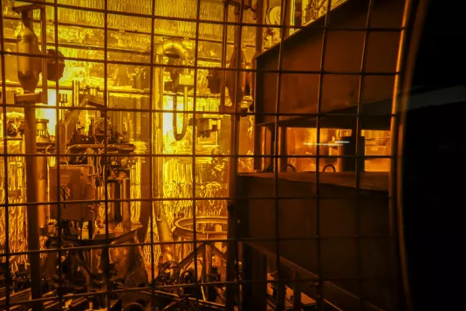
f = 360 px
### If I'm looking through this camera, how far away is the cylindrical vessel at <26, 61> in feet? A rough figure will do. Number only.
8

### The vertical pipe at <230, 226> — depth in feet? A rough figure will do. Number only.
8

### Width of the cylindrical vessel at <26, 61> greater than 0.36 feet? True or false?
true

